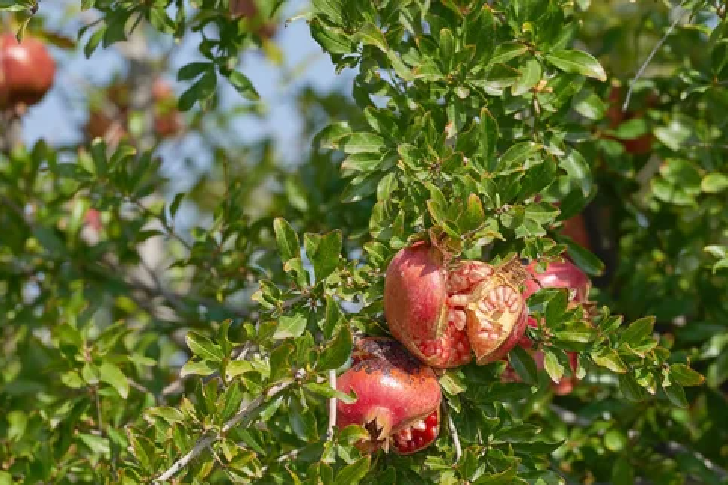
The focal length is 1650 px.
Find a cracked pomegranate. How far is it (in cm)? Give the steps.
Pixel: (451, 308)
Edge pixels: (385, 280), (522, 335)
Span in pixels = √((522 − 385)² + (335 − 280)²) = 148 px
Real span ≈ 10.1 cm
Distance from the camera = focal length × real span / span in pixels = 1650 × 10.1 / 148 = 112.6 cm
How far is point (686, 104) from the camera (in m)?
1.587
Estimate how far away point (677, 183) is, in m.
1.526
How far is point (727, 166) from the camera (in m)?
1.547
